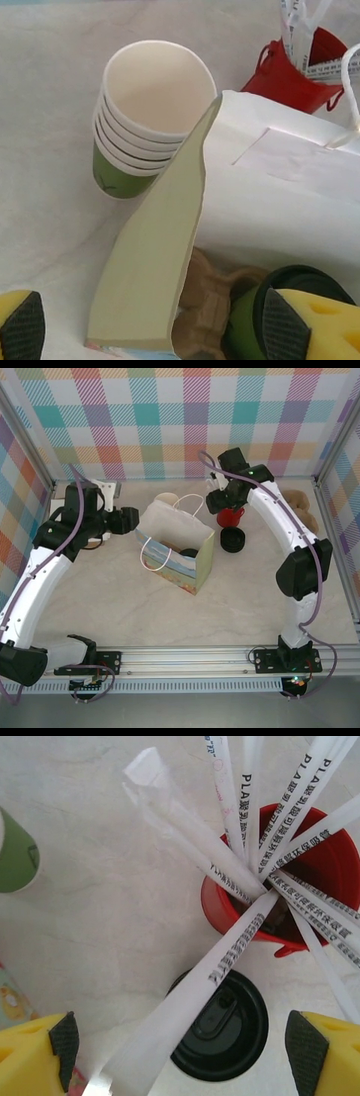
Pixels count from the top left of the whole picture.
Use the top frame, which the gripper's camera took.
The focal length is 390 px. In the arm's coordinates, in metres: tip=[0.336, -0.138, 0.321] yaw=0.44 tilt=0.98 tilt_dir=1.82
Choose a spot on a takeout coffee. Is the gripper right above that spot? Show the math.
Takeout coffee: pixel (244, 328)
Where the gripper would land: (63, 357)
Gap right in the picture ≈ 0.138 m
Gap up in the picture ≈ 0.018 m
Picture right, in the arm's axes = (cos(yaw), sin(yaw)) = (cos(0.44), sin(0.44)) = (0.905, 0.426)
Picture up, in the arm's axes = (-sin(yaw), cos(yaw)) = (-0.426, 0.905)
Move = gap right · picture right + gap up · picture up = 0.138 · (0.905, 0.426) + 0.018 · (-0.426, 0.905) = (0.117, 0.075) m
New position = tip + move = (0.336, -0.138) + (0.117, 0.075) = (0.453, -0.063) m
Distance to move = √(0.117² + 0.075²) = 0.139 m
Lined up (within 0.02 m)? 0.139 ≥ 0.02, so no
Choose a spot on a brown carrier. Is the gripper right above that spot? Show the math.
Brown carrier: pixel (211, 296)
Where the gripper would land: (63, 357)
Gap right in the picture ≈ 0.129 m
Gap up in the picture ≈ 0.051 m
Picture right, in the arm's axes = (cos(yaw), sin(yaw)) = (cos(0.44), sin(0.44)) = (0.905, 0.426)
Picture up, in the arm's axes = (-sin(yaw), cos(yaw)) = (-0.426, 0.905)
Move = gap right · picture right + gap up · picture up = 0.129 · (0.905, 0.426) + 0.051 · (-0.426, 0.905) = (0.095, 0.101) m
New position = tip + move = (0.336, -0.138) + (0.095, 0.101) = (0.431, -0.037) m
Distance to move = √(0.095² + 0.101²) = 0.139 m
Lined up (within 0.02 m)? 0.139 ≥ 0.02, so no
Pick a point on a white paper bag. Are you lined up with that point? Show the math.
White paper bag: pixel (324, 202)
Where the gripper would land: (63, 357)
Gap right in the picture ≈ 0.141 m
Gap up in the picture ≈ 0.081 m
Picture right, in the arm's axes = (cos(yaw), sin(yaw)) = (cos(0.44), sin(0.44)) = (0.905, 0.426)
Picture up, in the arm's axes = (-sin(yaw), cos(yaw)) = (-0.426, 0.905)
Move = gap right · picture right + gap up · picture up = 0.141 · (0.905, 0.426) + 0.081 · (-0.426, 0.905) = (0.093, 0.133) m
New position = tip + move = (0.336, -0.138) + (0.093, 0.133) = (0.429, -0.005) m
Distance to move = √(0.093² + 0.133²) = 0.162 m
Lined up (within 0.02 m)? 0.162 ≥ 0.02, so no
